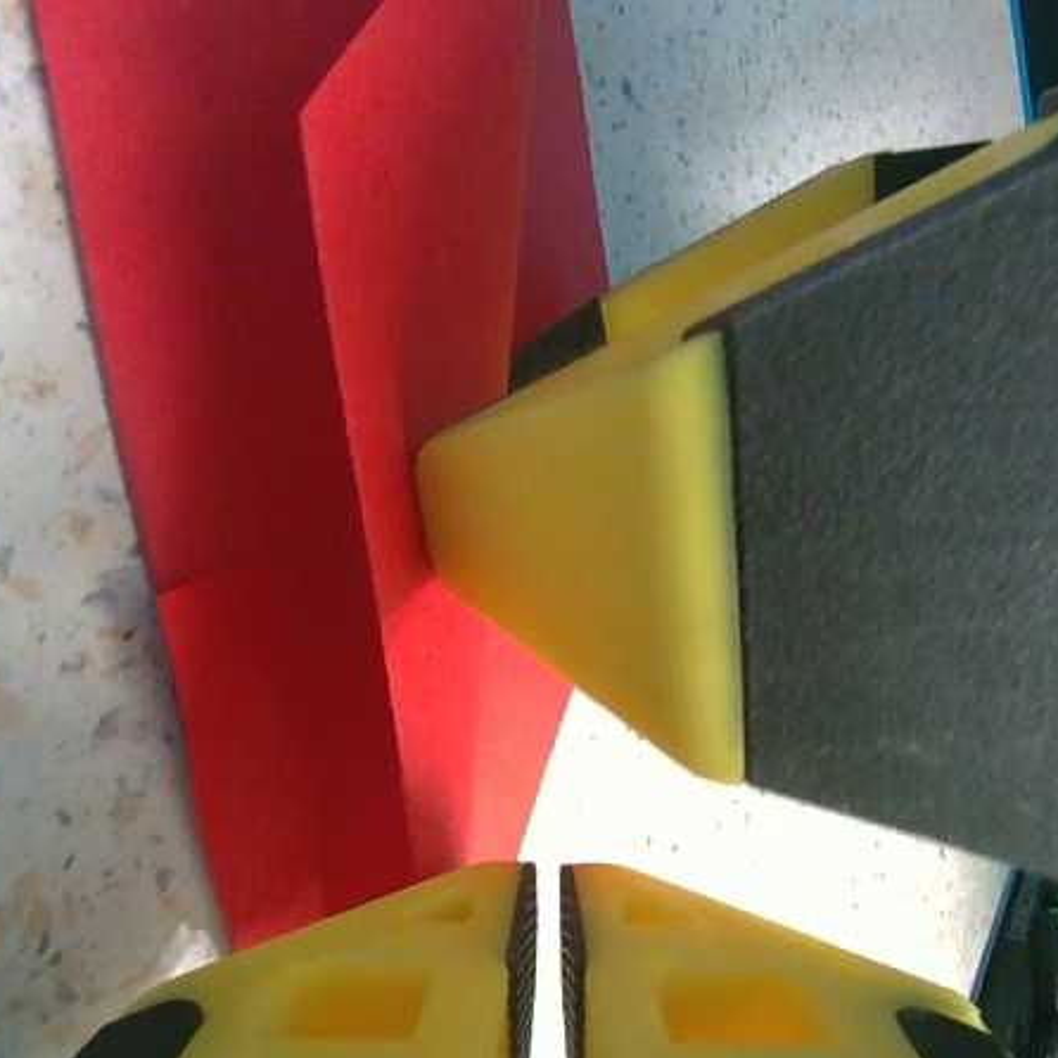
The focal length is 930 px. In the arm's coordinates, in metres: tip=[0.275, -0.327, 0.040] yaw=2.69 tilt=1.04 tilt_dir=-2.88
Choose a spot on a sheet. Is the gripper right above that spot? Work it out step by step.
Sheet: at (252, 357)
Where the gripper would land: (351, 868)
Gap right in the image ≈ -0.025 m
Gap up in the image ≈ 0.054 m
Image right, in the arm's axes = (cos(yaw), sin(yaw)) = (cos(2.69), sin(2.69)) = (-0.900, 0.436)
Image up, in the arm's axes = (-sin(yaw), cos(yaw)) = (-0.436, -0.900)
Move = gap right × image right + gap up × image up = -0.025 × (-0.900, 0.436) + 0.054 × (-0.436, -0.900) = (-0.001, -0.059) m
Goal = tip + move = (0.275, -0.327) + (-0.001, -0.059) = (0.274, -0.386) m
Length of the move = √((-0.001)² + (-0.059)²) = 0.059 m
Lined up (within 0.02 m)? 0.059 ≥ 0.02, so no
